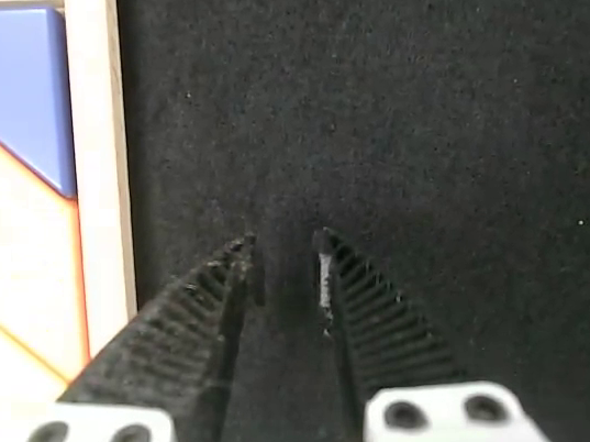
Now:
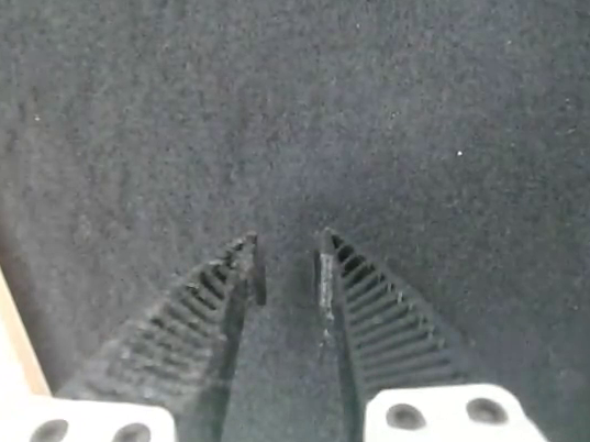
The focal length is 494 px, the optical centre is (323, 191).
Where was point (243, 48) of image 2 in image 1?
[403, 77]
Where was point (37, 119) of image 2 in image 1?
[190, 94]
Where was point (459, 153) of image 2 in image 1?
[579, 225]
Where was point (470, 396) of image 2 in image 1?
on the gripper
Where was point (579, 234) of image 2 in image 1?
out of view
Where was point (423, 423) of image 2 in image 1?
on the gripper
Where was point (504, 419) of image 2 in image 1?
on the gripper
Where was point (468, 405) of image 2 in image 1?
on the gripper
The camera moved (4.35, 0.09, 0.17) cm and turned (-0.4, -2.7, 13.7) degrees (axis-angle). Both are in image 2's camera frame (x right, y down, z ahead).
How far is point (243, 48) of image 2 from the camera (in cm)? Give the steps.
Same point in image 1: (403, 77)
Lens distortion: small
With the camera's turn undone = (403, 77) rotated by (0.4, 2.7, -13.7) degrees = (397, 54)
Shift in x = 397 - 243 = 154 px
Pixels from centre = 397 - 323 = 74 px
Depth = (focal length * move right - pixels from centre * move ahead) / shift = (494 * 4.35 - 74 * 0.17) / 154 = (2148.9 - 12.58) / 154 = 2136.32 / 154 = 13.9 cm
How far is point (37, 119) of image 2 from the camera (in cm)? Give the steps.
Same point in image 1: (190, 94)
Lens distortion: small
With the camera's turn undone = (190, 94) rotated by (0.4, 2.7, -13.7) degrees = (195, 123)
Shift in x = 195 - 37 = 158 px
Pixels from centre = 195 - 323 = -128 px
Depth = (focal length * move right - pixels from centre * move ahead) / shift = (494 * 4.35 - (-128) * 0.17) / 158 = (2148.9 - (-21.76)) / 158 = 2170.66 / 158 = 13.7 cm
